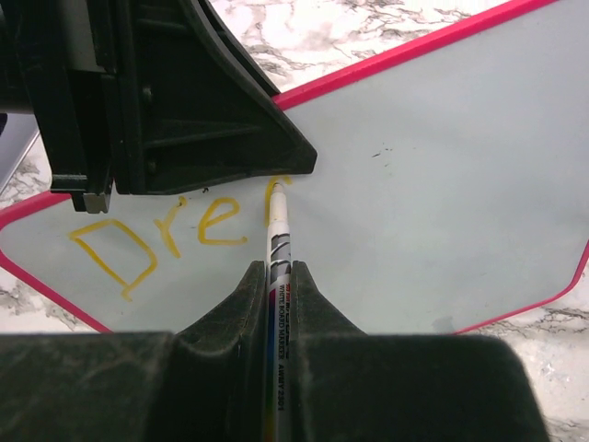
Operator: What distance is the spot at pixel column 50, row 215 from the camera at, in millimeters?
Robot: 168 mm
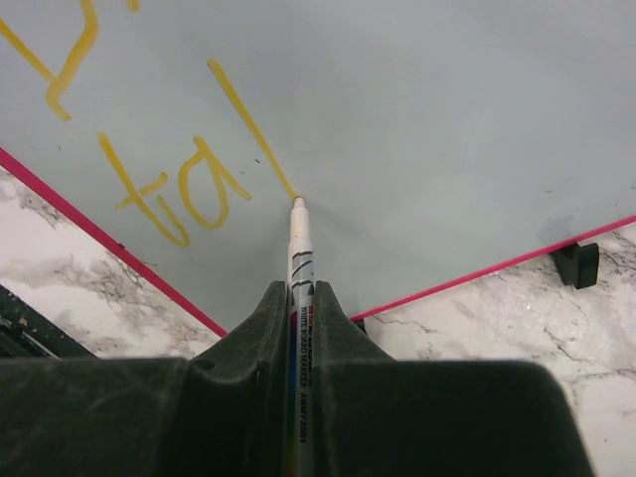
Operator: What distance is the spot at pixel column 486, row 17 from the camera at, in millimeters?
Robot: 134 mm
